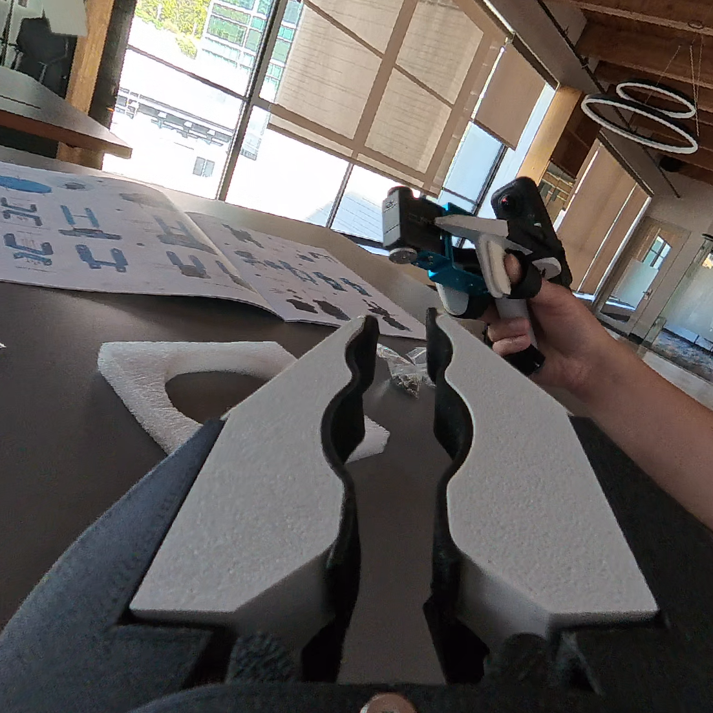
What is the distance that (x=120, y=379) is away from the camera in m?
0.266

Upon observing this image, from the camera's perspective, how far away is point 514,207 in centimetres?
48.6

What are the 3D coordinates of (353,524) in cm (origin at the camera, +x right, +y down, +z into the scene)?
(0.0, 2.5, 7.7)

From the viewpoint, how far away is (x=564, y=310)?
16.09 inches

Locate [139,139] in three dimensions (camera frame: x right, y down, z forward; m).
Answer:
(-1.418, -1.442, 3.672)

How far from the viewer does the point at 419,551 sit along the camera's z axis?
0.243 metres

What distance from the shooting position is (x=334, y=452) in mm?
99

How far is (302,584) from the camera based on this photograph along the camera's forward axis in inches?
2.71

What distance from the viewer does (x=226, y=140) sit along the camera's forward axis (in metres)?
4.074

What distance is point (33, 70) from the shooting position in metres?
2.608

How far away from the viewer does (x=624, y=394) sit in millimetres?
408

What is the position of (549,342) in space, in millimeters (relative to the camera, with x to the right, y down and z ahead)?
(166, -11, 427)
